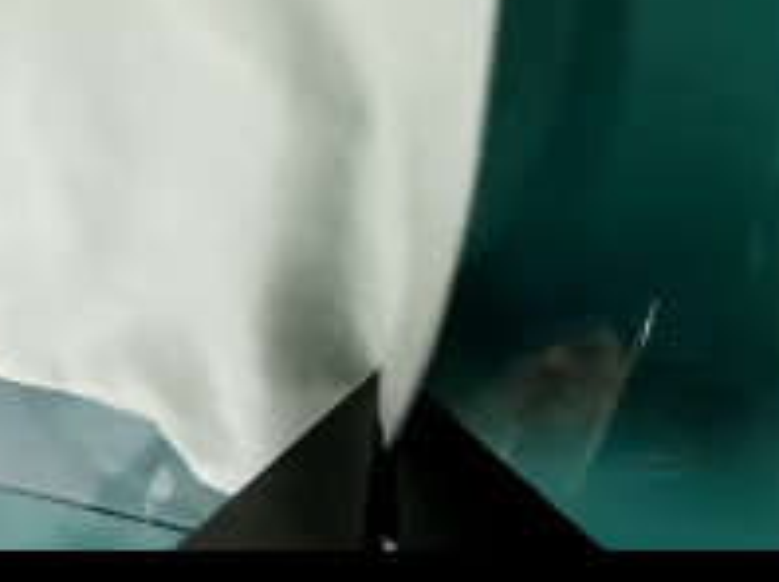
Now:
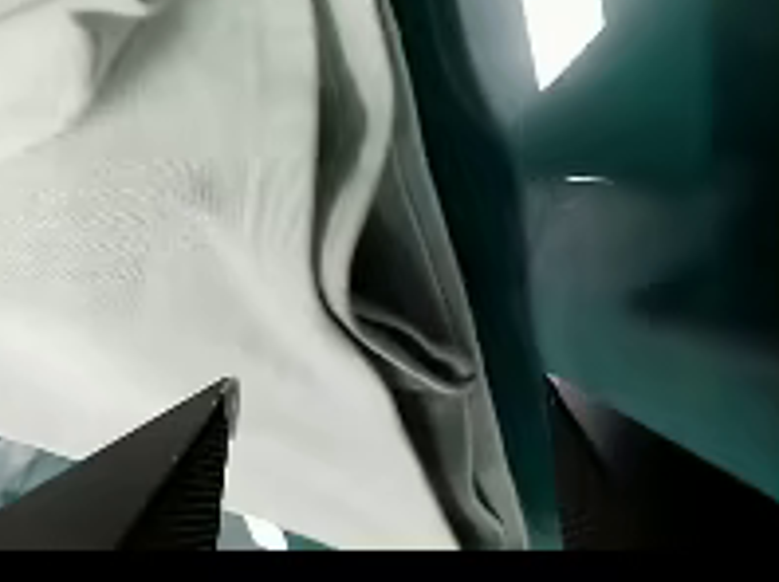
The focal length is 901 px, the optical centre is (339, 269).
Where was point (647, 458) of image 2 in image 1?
on the gripper
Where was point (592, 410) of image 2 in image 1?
on the gripper
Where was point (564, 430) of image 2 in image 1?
on the gripper
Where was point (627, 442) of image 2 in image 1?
on the gripper
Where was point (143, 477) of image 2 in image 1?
on the gripper
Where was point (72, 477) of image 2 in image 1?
on the gripper
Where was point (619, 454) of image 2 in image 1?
on the gripper
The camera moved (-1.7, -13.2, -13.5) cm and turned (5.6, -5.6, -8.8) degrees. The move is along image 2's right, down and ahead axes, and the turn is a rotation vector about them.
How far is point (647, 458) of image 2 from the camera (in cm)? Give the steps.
Same point in image 1: it moves with the camera, so can't triangulate
Depth ≈ 13.1 cm
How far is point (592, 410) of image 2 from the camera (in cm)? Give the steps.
Same point in image 1: it moves with the camera, so can't triangulate
Depth ≈ 15.1 cm
